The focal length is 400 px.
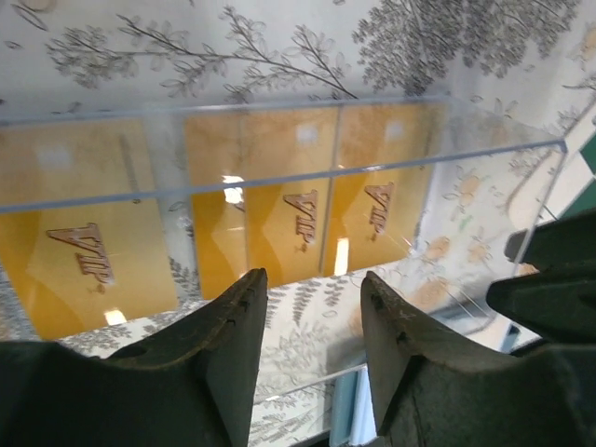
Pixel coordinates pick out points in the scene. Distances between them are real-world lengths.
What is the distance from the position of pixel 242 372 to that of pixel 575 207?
277mm

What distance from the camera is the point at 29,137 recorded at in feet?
0.430

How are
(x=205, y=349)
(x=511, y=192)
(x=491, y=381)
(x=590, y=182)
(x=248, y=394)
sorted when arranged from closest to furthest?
(x=491, y=381), (x=205, y=349), (x=248, y=394), (x=511, y=192), (x=590, y=182)

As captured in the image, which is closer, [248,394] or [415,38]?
[248,394]

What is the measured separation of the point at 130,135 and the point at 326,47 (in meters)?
0.079

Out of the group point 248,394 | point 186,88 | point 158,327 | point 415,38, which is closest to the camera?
point 248,394

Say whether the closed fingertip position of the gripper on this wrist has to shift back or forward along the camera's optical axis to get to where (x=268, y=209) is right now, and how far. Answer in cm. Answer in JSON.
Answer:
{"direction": "forward", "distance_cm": 2.5}

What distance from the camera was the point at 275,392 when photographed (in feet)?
0.837

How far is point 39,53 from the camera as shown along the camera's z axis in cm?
12.2

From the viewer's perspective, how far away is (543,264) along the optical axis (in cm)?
17.6

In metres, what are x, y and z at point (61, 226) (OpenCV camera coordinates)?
(-0.084, 0.001, 0.145)

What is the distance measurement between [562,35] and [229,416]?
0.732ft

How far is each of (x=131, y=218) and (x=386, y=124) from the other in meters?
0.112

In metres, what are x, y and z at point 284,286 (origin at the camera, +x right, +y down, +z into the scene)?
(-0.007, 0.033, 0.209)

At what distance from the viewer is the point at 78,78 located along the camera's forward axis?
0.129 meters

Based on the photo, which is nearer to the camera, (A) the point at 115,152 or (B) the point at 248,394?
(B) the point at 248,394

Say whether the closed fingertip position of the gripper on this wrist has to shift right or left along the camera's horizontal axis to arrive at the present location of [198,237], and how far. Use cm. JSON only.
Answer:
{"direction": "left", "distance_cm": 4.7}

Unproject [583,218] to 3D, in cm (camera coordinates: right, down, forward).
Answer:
(11.7, -0.2, 15.7)

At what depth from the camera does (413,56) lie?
16.7cm

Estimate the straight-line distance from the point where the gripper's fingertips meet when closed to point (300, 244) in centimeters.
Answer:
4.3

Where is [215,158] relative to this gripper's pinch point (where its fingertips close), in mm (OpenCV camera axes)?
(-37, -45, 8)

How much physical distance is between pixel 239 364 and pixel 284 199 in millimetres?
91

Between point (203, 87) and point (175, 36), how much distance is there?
18 millimetres

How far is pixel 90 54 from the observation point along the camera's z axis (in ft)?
0.415

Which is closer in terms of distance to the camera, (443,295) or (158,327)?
(158,327)

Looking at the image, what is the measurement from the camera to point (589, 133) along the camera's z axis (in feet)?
0.777

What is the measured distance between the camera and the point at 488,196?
23.3cm
